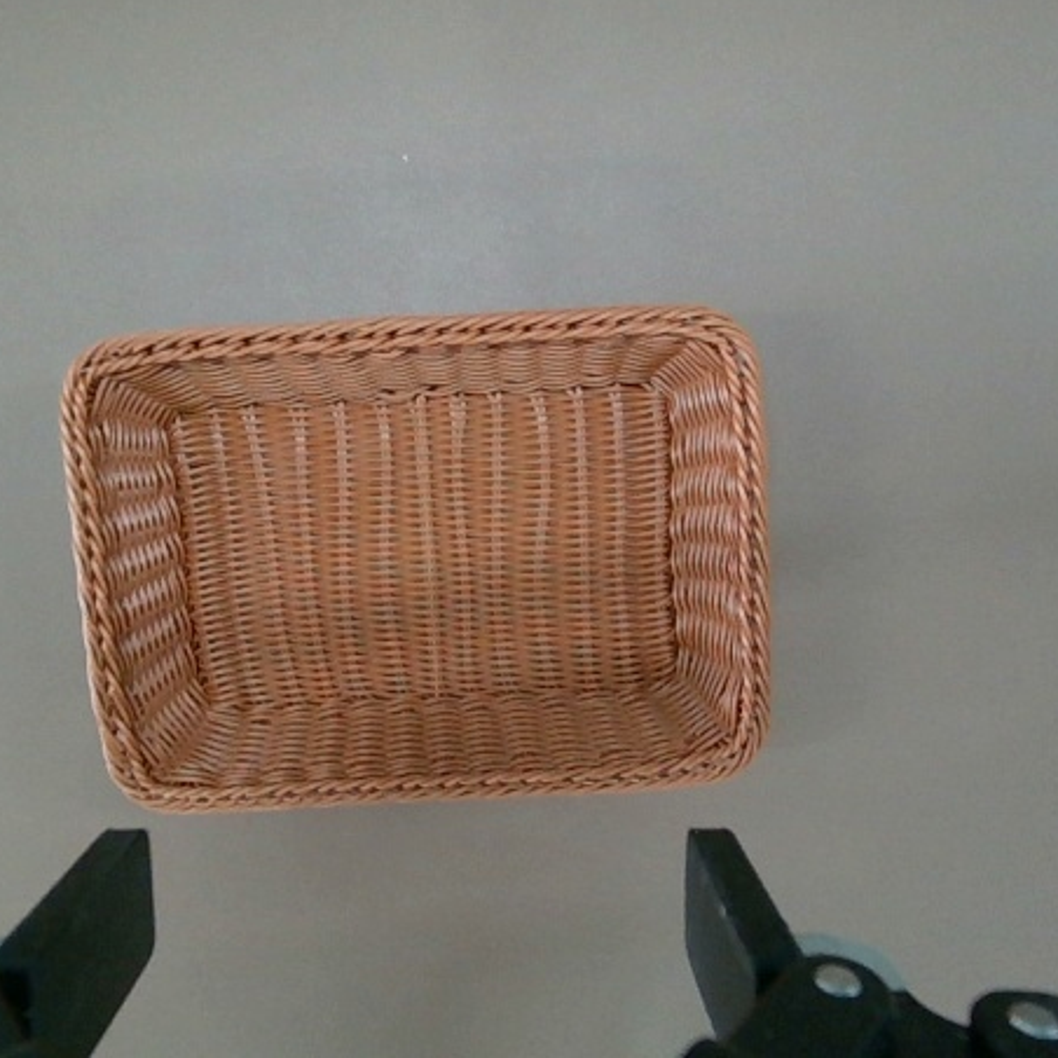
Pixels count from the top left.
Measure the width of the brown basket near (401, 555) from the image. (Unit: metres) About 0.240 m across.
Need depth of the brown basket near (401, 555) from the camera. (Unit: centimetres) About 50.9 cm from the camera.
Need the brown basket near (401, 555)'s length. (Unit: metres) Roughly 0.338 m.
